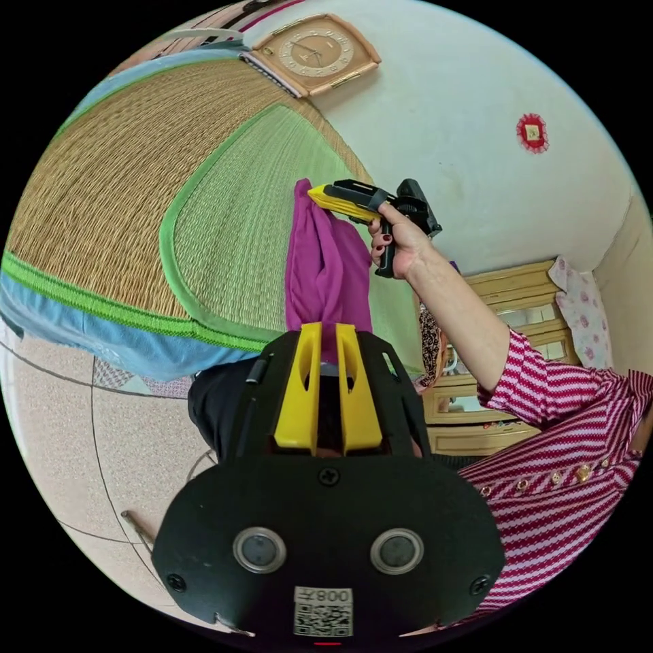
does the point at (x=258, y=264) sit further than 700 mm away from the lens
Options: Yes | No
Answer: No
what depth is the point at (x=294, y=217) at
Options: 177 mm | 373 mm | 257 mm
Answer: 373 mm
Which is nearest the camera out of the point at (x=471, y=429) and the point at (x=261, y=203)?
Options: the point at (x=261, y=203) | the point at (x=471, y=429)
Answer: the point at (x=261, y=203)
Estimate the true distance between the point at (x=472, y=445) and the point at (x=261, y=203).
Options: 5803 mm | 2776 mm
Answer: 2776 mm
